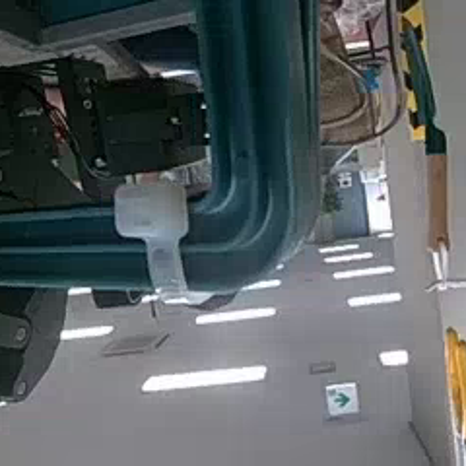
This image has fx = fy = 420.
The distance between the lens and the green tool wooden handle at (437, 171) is 14.7 inches.
